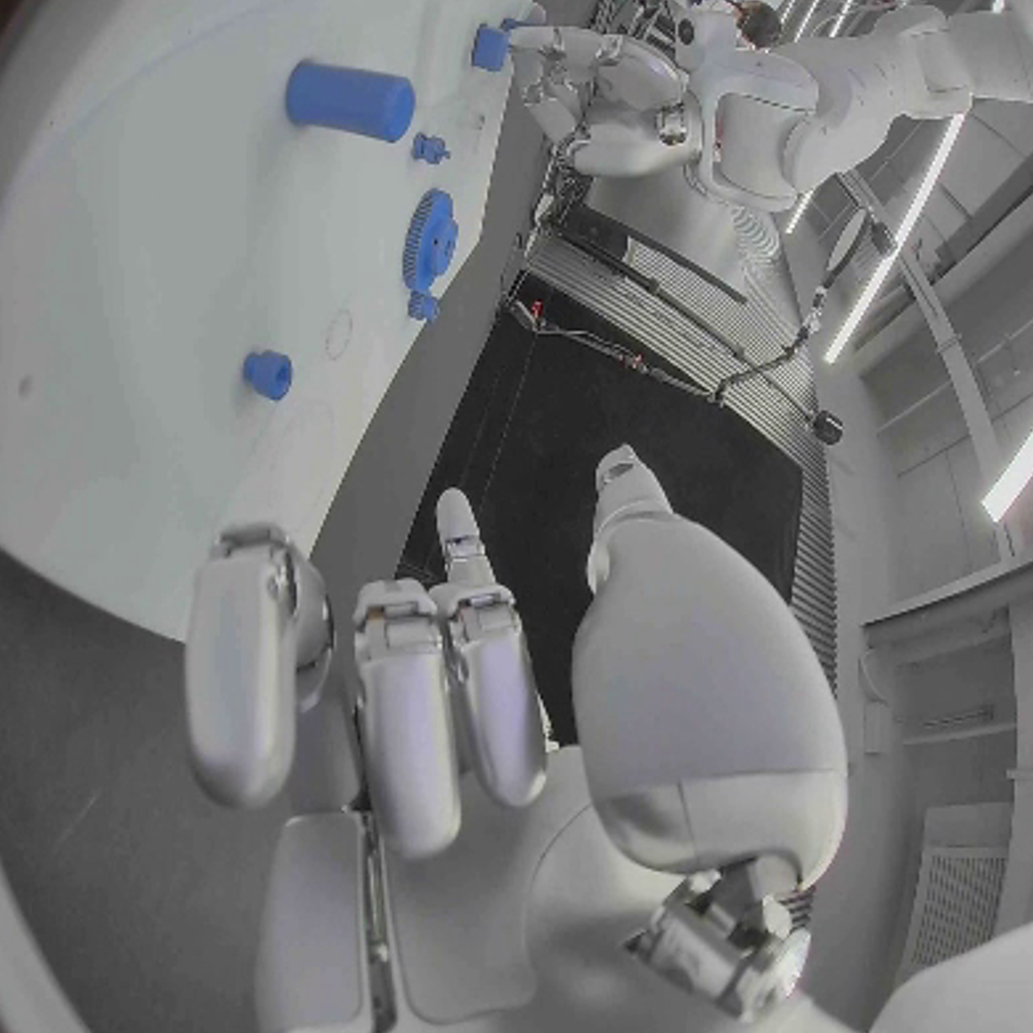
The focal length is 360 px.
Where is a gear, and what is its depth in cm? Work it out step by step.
Location: (430, 239)
Edge pixels: (419, 289), (443, 191)
Apparent size = √((443 − 419)² + (289 − 191)²) = 101 px
True size ≈ 5.9 cm
Distance from the camera = focal length × true size / apparent size = 360 × 5.9 / 101 = 21.0 cm
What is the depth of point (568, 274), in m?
1.20
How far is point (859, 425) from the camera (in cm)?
210.4
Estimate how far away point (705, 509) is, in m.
1.13
